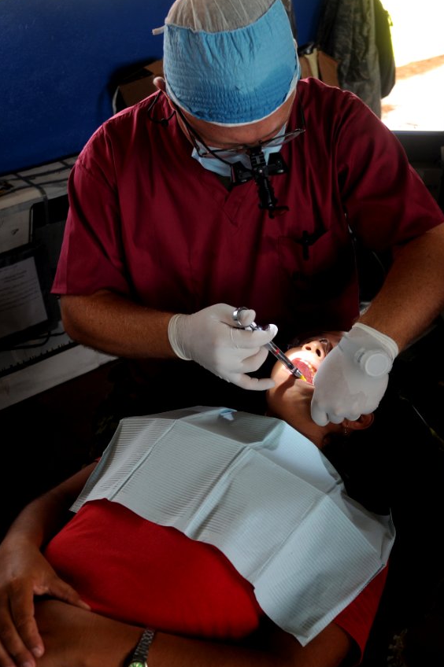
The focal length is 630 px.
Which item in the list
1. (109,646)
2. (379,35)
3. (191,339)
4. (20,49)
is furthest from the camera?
(379,35)

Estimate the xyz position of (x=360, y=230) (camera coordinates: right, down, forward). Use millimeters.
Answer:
(353, -261, 1588)

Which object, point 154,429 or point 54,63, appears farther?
point 54,63

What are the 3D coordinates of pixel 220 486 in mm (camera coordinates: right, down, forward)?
(-2, 312, 1278)

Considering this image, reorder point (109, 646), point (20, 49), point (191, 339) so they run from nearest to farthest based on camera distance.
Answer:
point (109, 646), point (191, 339), point (20, 49)

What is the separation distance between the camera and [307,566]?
121 cm

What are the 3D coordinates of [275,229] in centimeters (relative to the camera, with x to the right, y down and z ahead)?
(13, -26, 155)

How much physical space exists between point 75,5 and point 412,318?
2002 mm

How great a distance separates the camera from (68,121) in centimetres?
272

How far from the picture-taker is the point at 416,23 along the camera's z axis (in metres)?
7.28

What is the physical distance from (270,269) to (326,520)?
25.4 inches

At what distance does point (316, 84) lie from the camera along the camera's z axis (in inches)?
60.9

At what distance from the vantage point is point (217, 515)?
4.02 ft

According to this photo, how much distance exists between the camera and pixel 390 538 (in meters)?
1.30

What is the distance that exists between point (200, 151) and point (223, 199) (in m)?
0.15

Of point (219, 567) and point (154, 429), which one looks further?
point (154, 429)

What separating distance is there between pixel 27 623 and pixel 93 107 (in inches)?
89.7

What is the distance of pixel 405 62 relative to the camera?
666 centimetres

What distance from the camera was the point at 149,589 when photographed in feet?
3.75

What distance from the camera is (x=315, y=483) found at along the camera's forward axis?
4.31ft

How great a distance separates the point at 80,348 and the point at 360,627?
6.64 ft

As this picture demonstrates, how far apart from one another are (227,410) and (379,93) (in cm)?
276
